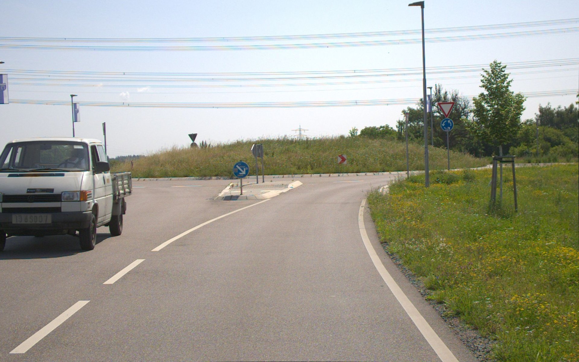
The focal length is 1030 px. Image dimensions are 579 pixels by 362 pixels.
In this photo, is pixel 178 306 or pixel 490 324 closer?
pixel 490 324

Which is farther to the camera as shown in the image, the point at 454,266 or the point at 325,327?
the point at 454,266

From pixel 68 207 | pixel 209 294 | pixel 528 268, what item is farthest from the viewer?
pixel 68 207

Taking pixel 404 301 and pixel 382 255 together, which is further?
pixel 382 255

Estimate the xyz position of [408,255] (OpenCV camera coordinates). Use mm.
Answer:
(1794, 1156, 15383)

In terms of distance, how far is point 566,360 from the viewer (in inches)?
289

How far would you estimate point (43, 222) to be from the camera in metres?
17.2

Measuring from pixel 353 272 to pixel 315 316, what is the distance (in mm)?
3952

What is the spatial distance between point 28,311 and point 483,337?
458cm

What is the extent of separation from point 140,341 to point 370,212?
63.9 ft

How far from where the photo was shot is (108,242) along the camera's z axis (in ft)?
60.9

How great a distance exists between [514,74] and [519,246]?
1665 cm

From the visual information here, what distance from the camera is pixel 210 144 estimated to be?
2850 inches

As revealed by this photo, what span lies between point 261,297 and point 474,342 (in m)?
3.17

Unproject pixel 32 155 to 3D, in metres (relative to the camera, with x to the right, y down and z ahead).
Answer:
(-4.89, -0.42, 19.81)

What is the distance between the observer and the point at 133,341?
8.65m

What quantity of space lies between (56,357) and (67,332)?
1.30 meters

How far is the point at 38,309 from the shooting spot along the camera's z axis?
10542 mm

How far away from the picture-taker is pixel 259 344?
27.7ft

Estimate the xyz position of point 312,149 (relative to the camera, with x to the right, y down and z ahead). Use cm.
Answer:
(151, -164, 6197)

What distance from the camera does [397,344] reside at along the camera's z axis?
8474 mm

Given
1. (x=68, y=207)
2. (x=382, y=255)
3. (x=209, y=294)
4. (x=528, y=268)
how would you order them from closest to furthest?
(x=209, y=294), (x=528, y=268), (x=382, y=255), (x=68, y=207)

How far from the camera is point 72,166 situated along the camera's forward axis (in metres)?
18.6
